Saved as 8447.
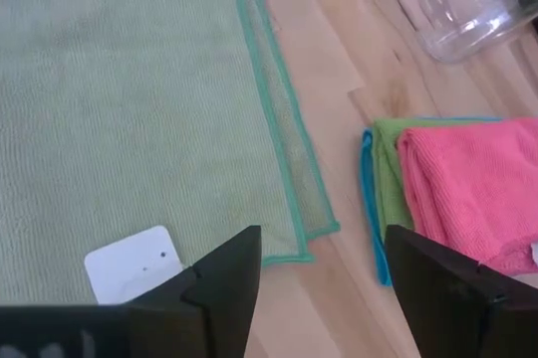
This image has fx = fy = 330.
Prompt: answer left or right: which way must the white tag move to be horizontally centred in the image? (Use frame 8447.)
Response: right

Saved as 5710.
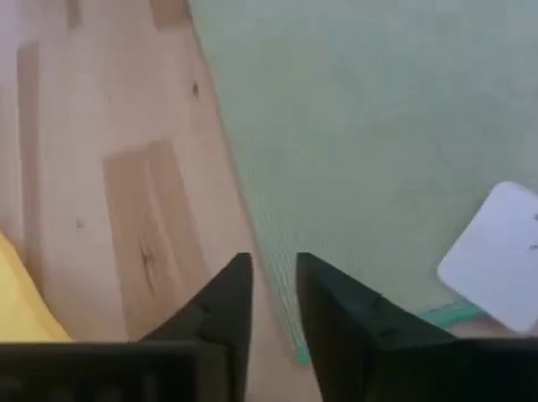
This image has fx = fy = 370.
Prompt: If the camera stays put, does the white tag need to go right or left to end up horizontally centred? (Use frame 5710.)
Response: left

